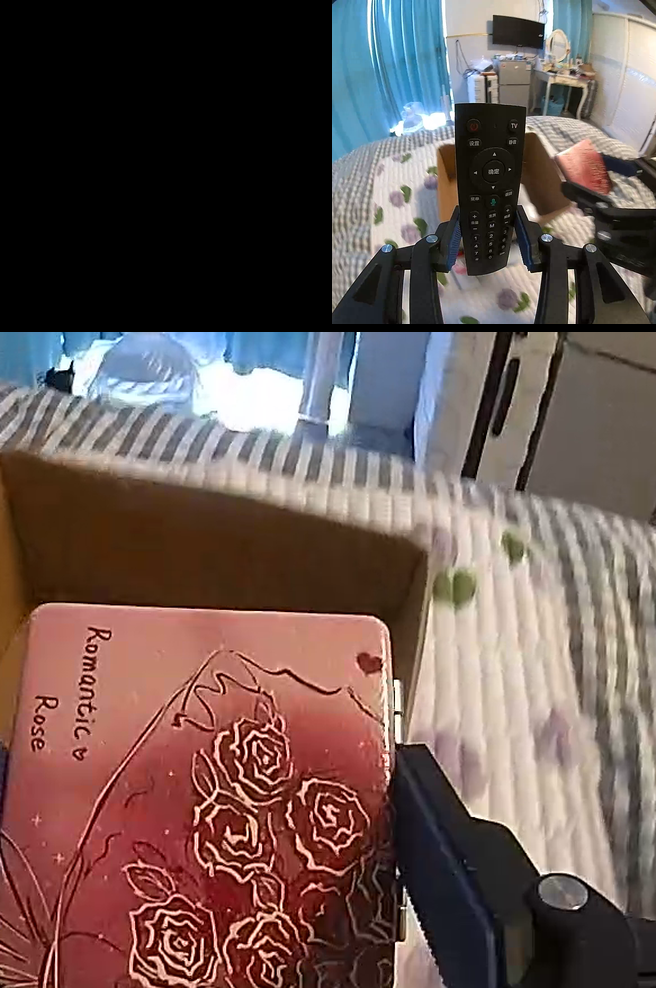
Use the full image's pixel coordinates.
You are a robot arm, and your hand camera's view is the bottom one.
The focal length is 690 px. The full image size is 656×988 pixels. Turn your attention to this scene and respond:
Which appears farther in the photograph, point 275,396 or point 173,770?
point 275,396

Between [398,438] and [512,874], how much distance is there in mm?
2145

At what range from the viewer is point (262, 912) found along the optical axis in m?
0.10

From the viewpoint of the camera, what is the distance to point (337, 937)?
0.10m

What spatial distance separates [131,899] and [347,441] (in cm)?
209.1

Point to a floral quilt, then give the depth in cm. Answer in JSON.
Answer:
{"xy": [595, 715], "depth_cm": 41.2}

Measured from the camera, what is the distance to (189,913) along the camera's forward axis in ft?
0.33

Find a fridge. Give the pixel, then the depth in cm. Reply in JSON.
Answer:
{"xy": [629, 377], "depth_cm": 153.2}

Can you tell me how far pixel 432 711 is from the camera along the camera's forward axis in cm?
39.2

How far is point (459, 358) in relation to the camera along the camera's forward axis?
1550mm

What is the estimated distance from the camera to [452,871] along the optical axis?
8.9 centimetres

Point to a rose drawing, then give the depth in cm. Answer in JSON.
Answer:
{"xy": [209, 813], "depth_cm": 10.8}

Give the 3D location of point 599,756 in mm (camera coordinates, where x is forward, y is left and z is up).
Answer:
(389, -163, -60)

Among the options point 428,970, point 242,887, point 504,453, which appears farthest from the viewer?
point 504,453

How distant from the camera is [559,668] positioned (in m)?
0.42

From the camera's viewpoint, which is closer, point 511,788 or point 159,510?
point 159,510

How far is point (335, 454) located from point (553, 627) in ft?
0.72

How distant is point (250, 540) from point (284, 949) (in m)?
0.25

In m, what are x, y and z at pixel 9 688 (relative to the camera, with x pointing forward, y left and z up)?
(0.349, 0.171, -0.018)

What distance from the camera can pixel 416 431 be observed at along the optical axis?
75.59 inches
